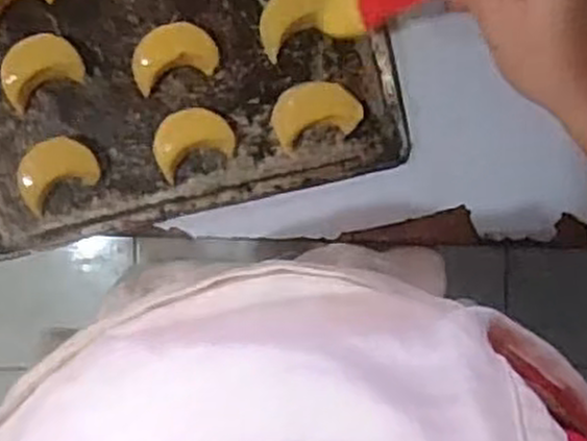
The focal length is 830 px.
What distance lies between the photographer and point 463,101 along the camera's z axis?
0.647 metres

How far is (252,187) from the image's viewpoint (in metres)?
0.625

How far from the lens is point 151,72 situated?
23.67 inches

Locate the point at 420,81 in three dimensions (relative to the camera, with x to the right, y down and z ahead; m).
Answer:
(0.096, -0.106, 0.643)

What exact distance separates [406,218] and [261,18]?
188 millimetres

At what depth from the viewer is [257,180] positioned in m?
0.625

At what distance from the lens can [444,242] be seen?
649mm

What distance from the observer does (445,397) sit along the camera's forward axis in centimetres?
23.6

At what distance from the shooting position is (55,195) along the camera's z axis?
0.603 metres

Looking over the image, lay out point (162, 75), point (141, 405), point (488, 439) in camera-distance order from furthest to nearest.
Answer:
point (162, 75) > point (141, 405) > point (488, 439)

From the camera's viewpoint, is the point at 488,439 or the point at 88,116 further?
the point at 88,116

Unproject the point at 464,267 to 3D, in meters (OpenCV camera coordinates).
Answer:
(0.131, 0.036, 0.649)

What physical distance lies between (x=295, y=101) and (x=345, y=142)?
0.172 feet

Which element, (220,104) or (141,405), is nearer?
(141,405)

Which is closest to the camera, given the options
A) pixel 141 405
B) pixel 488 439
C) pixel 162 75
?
pixel 488 439

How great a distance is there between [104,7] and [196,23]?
70mm

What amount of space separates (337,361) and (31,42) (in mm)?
413

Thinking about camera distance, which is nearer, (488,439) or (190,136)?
(488,439)

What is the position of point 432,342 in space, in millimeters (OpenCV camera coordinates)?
(45, 40, 273)

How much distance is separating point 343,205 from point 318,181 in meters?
0.027

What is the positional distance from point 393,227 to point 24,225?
11.03 inches

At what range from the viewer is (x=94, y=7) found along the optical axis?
61.6cm

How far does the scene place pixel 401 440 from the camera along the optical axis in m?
0.225
